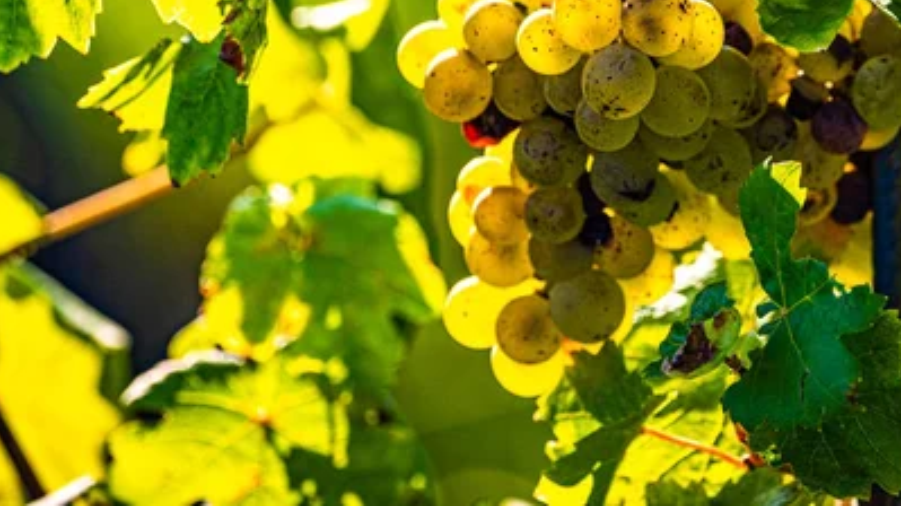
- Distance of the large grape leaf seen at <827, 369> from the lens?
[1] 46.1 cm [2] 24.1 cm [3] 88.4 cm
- 1
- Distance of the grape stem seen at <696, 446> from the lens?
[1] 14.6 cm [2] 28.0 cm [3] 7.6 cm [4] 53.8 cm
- 4
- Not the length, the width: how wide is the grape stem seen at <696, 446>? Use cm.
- 0.2 cm
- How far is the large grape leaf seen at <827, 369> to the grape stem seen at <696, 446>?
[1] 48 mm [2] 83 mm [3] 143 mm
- 2
